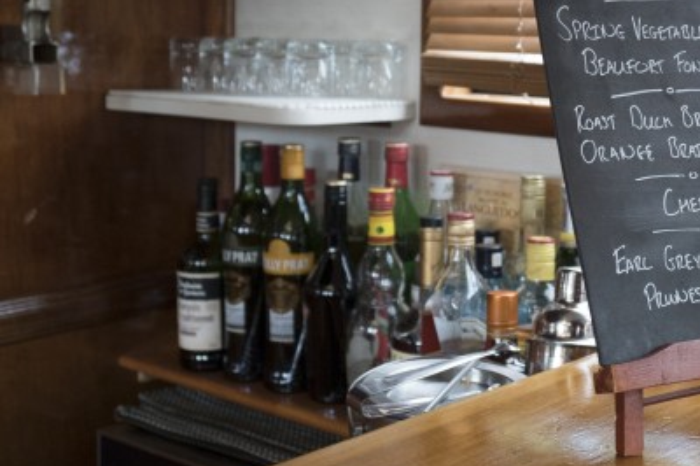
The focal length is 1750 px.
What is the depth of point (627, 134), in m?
1.40
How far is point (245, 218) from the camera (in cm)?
211.5
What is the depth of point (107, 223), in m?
2.32
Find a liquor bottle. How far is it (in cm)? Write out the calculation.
Location: (287, 275)
Endpoints: (282, 391), (294, 144)
Apparent size = √((294 - 282)² + (391 - 144)²) = 247 px
Real size ≈ 28.1 cm
Depth = focal length × real size / apparent size = 1750 × 28.1 / 247 = 199.1 cm
